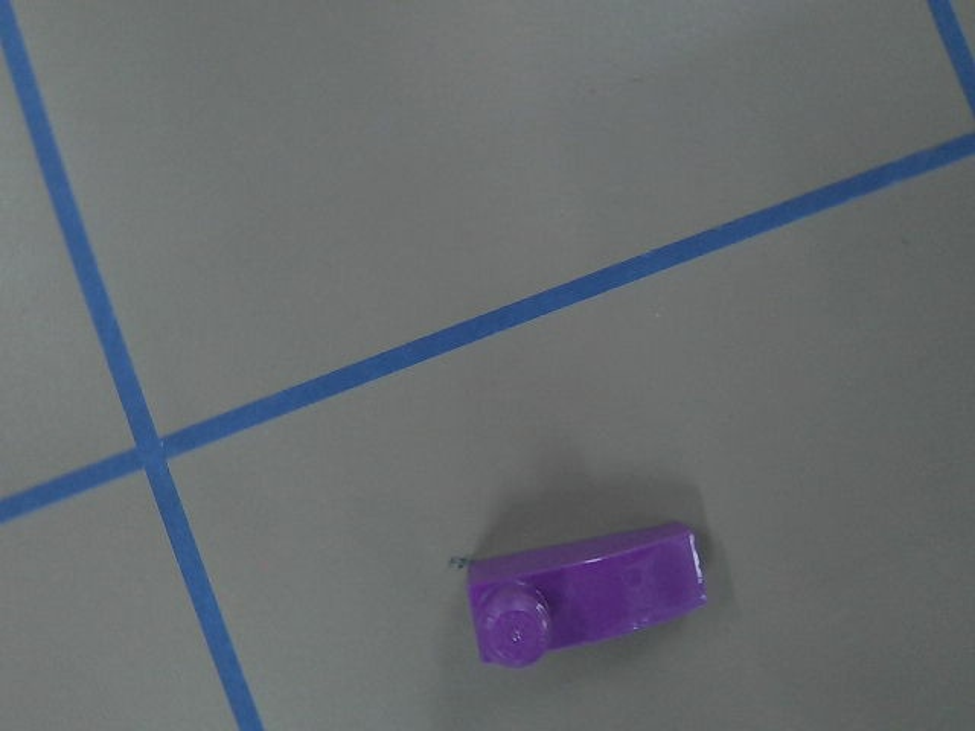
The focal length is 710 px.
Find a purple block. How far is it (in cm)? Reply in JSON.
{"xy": [594, 590], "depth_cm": 26.9}
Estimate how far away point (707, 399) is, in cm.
30.9
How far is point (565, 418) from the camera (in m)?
0.31
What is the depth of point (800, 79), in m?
0.32
